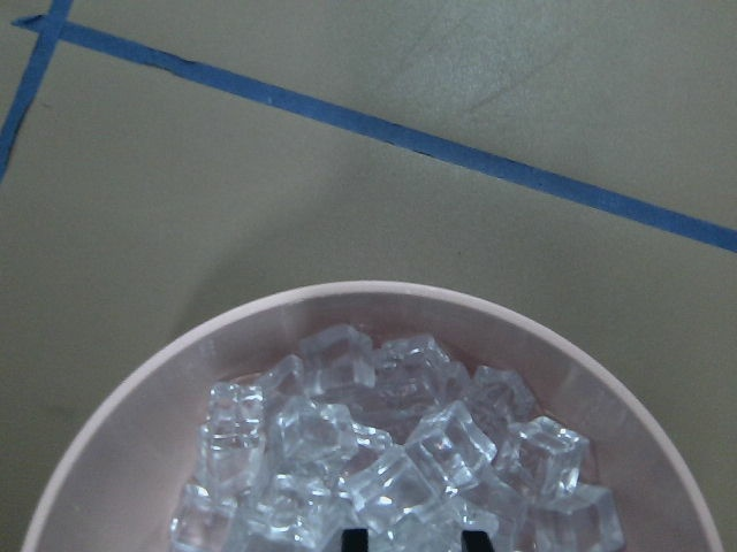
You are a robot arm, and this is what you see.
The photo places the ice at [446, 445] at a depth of 191 millimeters.
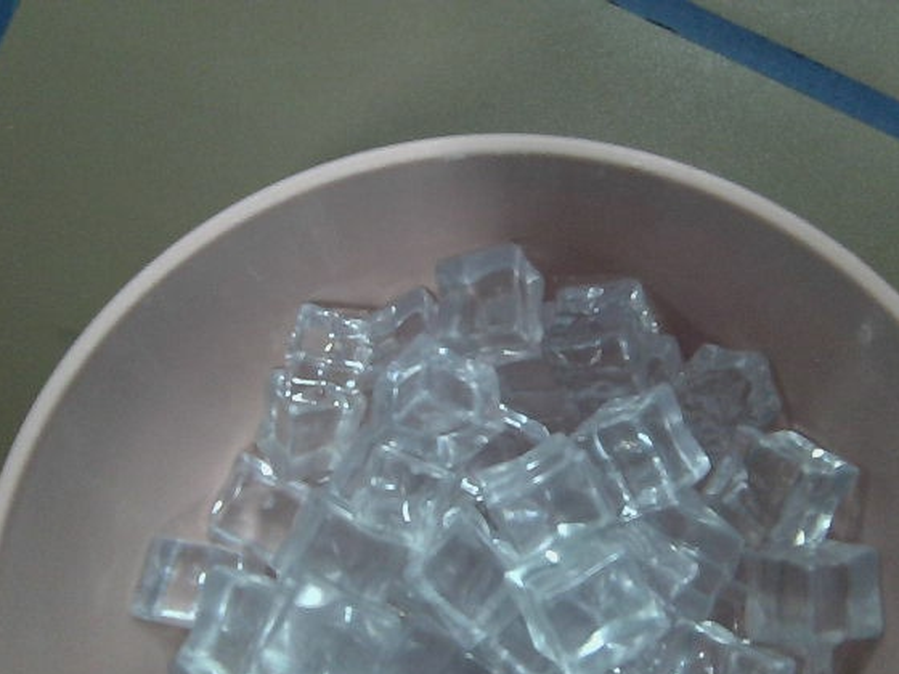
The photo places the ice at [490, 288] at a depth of 180 millimeters.
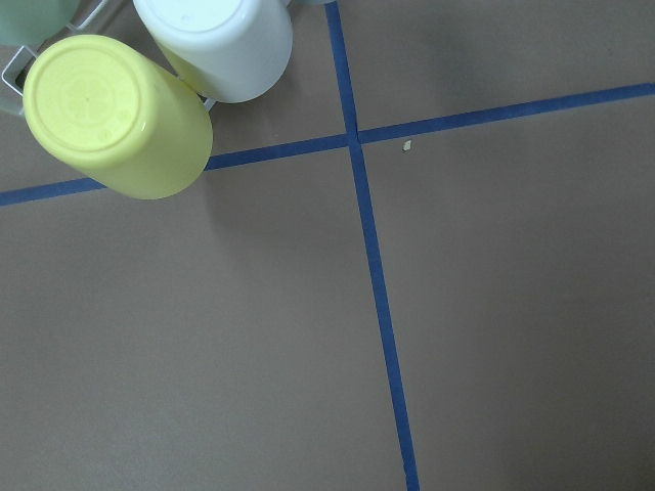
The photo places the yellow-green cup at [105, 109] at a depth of 202 millimeters.
